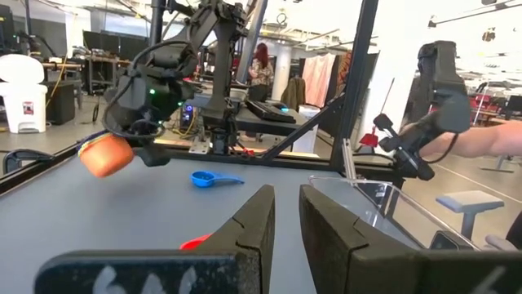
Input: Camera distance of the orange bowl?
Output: Maybe 44.7 centimeters.
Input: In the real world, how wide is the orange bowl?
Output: About 7.6 centimeters.
